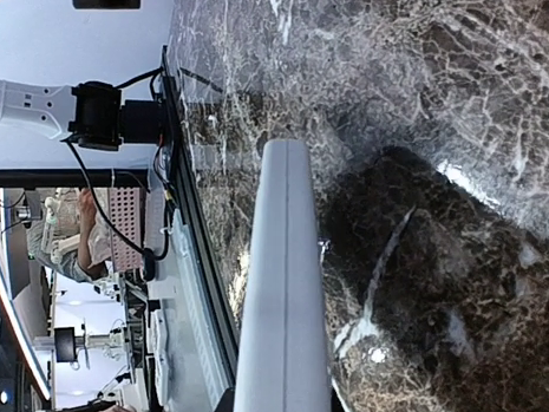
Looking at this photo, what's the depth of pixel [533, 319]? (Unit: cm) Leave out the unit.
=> 7.5
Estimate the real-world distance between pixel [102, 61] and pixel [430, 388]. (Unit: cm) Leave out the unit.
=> 73.1
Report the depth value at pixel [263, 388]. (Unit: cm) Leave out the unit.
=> 6.5
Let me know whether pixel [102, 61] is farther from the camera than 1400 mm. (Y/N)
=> N
